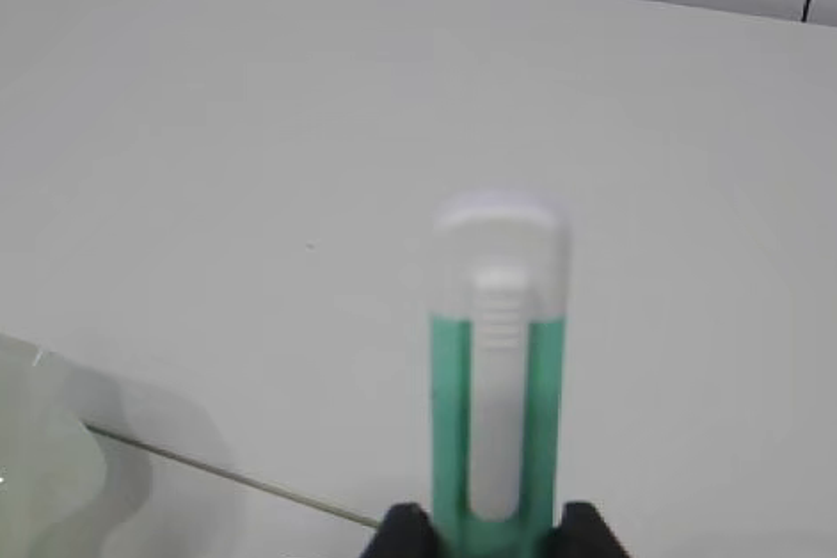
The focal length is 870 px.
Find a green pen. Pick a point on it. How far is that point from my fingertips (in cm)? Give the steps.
Where the fingertips would meet: at (485, 529), depth: about 12.1 cm
Green pen: at (500, 255), depth: about 8.8 cm
Forward = object depth - fingertip depth = 8.8 - 12.1 = -3.3 cm
Right of the fingertips: about 0.2 cm
Down from the fingertips: about -3.5 cm
Total distance = sqrt(forward^2 + right^2 + down^2) = sqrt((-3.3)^2 + 0.2^2 + (-3.5)^2) = 4.8 cm
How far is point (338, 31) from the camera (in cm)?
72.6
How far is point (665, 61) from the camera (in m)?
0.675
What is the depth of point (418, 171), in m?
0.575
